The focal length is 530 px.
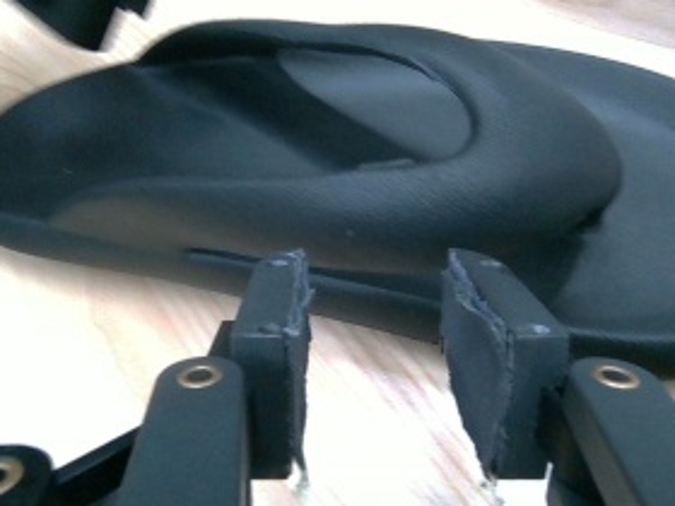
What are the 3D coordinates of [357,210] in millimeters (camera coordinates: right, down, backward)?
(4, -8, -105)

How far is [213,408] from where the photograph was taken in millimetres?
63

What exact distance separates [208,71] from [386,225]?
13.2cm

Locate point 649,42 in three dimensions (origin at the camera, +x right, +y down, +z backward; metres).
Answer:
(0.118, -0.080, -0.199)

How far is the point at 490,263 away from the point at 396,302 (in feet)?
0.172

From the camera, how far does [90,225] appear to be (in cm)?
17.5

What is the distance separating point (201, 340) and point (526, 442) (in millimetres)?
119

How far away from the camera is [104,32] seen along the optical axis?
16.4 centimetres

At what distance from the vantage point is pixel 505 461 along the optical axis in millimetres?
75

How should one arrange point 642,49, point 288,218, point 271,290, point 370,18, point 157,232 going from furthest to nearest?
point 370,18
point 642,49
point 157,232
point 288,218
point 271,290

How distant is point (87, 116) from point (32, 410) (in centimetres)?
11.3

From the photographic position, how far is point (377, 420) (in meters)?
0.145

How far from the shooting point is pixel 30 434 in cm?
16.5

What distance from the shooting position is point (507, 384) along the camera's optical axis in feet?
0.238

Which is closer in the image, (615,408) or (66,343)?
(615,408)

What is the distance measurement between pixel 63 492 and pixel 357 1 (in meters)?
0.246

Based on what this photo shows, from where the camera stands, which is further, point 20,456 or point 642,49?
point 642,49

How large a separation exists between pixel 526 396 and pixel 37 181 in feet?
0.629

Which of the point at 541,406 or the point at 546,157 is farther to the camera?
the point at 546,157

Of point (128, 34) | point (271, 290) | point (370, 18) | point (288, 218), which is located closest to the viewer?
point (271, 290)

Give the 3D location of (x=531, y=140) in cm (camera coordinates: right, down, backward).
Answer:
(4.2, -2.4, -11.5)

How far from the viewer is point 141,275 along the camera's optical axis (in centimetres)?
19.0

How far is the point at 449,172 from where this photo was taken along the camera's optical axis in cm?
10.6
